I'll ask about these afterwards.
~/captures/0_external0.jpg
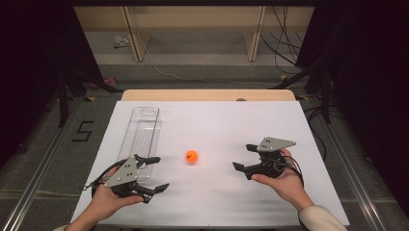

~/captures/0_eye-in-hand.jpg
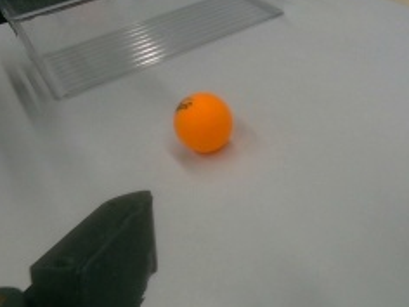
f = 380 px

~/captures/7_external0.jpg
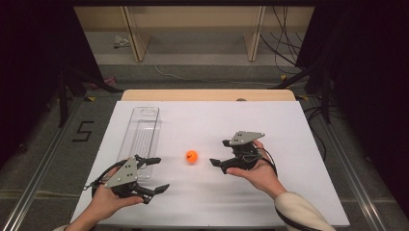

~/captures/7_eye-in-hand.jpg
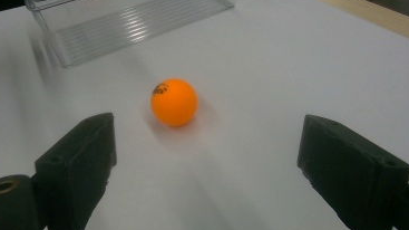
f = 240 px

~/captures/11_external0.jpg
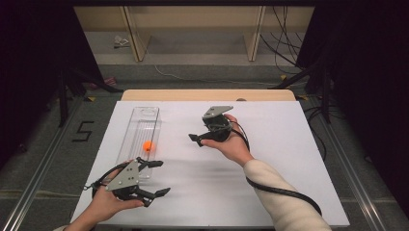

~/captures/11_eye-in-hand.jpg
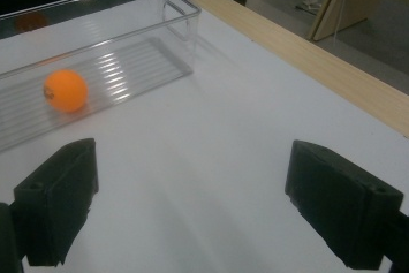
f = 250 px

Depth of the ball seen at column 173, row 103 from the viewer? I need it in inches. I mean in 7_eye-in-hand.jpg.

Depth: 8 inches.

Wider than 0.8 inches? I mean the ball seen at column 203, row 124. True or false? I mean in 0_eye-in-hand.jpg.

true

